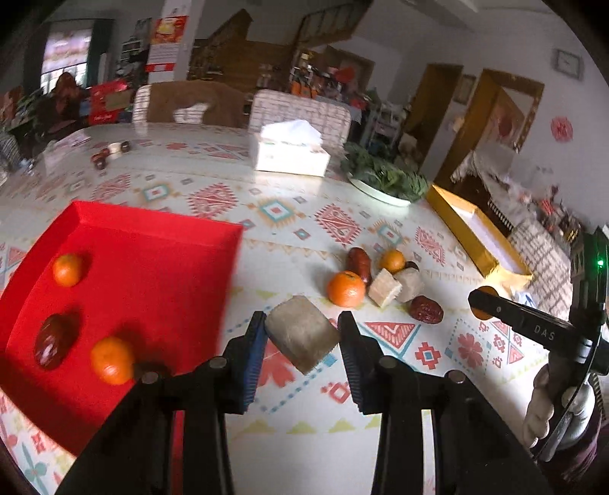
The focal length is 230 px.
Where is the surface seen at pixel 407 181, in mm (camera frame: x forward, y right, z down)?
(423, 210, -152)

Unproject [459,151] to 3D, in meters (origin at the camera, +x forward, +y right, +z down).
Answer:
(2.085, 1.835, -1.235)

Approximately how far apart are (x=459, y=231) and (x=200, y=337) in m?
0.522

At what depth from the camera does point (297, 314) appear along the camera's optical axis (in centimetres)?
10.8

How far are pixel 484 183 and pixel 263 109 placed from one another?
1.596 meters

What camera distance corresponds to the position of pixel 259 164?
1.269ft

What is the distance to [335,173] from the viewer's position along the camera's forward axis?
497mm

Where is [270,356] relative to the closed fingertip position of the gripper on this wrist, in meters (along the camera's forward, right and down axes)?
(0.041, -0.025, 0.044)

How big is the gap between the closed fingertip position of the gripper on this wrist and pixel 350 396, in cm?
9.1

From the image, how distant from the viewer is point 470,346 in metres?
0.226

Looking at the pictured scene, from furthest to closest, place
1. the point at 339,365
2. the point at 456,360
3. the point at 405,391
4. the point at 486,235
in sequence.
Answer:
the point at 486,235 → the point at 456,360 → the point at 339,365 → the point at 405,391

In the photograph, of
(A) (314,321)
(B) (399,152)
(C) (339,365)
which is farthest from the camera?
(B) (399,152)

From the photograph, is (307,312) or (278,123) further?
(278,123)

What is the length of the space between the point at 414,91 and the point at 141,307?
14.728 feet

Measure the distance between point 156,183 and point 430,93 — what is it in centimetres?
398.4

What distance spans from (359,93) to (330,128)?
2.115 m

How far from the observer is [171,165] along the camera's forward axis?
0.353m

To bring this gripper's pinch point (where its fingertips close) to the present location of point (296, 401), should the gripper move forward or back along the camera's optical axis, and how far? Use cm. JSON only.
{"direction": "forward", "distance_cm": 1.9}

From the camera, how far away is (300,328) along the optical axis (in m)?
0.103

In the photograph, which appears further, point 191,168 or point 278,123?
point 278,123

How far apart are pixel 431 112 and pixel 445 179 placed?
125.2 cm

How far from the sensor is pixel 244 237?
0.265 m

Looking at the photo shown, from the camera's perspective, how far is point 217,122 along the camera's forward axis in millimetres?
744

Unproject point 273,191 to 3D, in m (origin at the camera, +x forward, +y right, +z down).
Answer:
(0.360, -0.047, -0.103)

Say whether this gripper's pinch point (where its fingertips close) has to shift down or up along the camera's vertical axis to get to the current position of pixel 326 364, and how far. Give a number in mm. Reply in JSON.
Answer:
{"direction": "down", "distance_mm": 53}

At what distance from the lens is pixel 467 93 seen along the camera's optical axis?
1791 mm
